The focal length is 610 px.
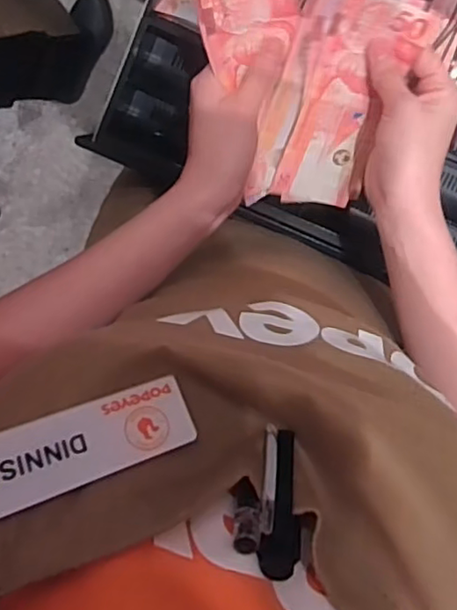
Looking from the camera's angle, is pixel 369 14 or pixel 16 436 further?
pixel 369 14

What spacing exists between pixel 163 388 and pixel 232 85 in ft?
0.784

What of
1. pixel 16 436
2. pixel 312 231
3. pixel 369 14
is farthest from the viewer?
pixel 312 231

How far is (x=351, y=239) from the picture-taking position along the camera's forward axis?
1.732 ft

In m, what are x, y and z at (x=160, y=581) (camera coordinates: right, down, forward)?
(-0.019, 0.077, 0.196)

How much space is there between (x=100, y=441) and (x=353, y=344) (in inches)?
5.10

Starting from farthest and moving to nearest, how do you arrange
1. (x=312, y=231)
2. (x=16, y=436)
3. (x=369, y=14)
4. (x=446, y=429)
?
(x=312, y=231)
(x=369, y=14)
(x=446, y=429)
(x=16, y=436)

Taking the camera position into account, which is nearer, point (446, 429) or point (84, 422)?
point (84, 422)

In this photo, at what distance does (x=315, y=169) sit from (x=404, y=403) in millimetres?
236

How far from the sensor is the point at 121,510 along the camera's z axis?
20.3 cm

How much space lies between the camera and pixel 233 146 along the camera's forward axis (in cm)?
37.9

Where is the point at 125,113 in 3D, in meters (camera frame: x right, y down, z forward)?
(-0.094, -0.176, 0.540)

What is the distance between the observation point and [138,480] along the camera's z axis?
210 millimetres

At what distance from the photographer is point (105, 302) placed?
1.219 ft

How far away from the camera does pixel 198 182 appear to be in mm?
381

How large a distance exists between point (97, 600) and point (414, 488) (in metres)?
0.102

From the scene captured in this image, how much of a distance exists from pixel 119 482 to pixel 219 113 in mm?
247

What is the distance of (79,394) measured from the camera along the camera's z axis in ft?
0.720

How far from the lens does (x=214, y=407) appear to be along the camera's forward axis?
23.3 centimetres

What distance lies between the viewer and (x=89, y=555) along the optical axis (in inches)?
7.64

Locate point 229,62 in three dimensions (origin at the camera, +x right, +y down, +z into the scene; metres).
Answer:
(0.001, -0.161, 0.384)

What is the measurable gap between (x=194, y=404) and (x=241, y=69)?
0.825 ft

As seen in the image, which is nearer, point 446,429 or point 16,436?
point 16,436
